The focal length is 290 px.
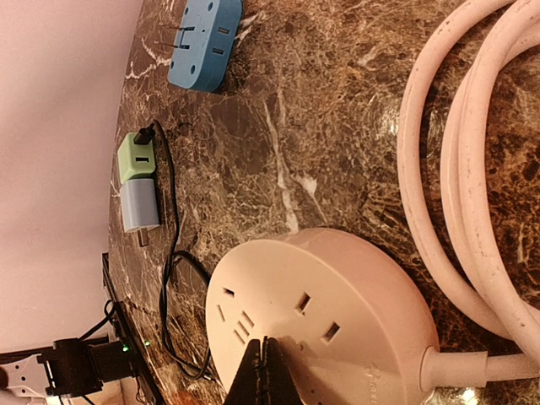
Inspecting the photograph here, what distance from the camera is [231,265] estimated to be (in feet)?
0.360

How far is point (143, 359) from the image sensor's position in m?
0.359

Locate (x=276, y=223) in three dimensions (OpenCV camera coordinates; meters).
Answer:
(0.006, 0.009, 0.132)

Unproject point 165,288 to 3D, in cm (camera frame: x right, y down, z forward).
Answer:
(-8.8, 7.8, 24.5)

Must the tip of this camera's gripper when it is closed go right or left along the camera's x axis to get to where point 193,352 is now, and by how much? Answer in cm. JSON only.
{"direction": "left", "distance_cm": 5.8}

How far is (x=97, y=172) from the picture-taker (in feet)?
1.383

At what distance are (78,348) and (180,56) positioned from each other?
40.0 cm

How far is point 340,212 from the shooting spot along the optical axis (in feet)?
0.346

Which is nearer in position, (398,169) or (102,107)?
(398,169)

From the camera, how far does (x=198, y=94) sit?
18.2 cm

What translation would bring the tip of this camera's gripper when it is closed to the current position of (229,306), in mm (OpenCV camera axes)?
(-14, -10, 19)

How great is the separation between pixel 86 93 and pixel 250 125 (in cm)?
34.9

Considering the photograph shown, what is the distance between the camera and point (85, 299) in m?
0.523

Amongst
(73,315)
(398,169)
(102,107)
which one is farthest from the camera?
(73,315)

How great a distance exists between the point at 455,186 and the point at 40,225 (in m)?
0.552

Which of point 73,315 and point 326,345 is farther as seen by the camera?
point 73,315

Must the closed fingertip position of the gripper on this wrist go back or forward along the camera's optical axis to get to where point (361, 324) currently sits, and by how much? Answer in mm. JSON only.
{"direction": "back", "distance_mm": 26}

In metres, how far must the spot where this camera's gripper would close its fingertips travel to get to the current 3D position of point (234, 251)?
0.038

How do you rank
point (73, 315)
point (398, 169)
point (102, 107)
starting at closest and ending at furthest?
point (398, 169)
point (102, 107)
point (73, 315)

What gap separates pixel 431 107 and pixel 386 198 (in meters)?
0.034

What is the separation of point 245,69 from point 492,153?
12.4 cm

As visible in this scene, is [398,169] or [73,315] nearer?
[398,169]

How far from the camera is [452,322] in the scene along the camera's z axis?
7.3cm

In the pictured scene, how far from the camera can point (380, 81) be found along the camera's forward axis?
8.8 centimetres

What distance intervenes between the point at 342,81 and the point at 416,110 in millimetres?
34

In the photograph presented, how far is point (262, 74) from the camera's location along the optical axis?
133 millimetres

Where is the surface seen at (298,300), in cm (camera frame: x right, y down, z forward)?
(1.1, 3.0, 8.4)
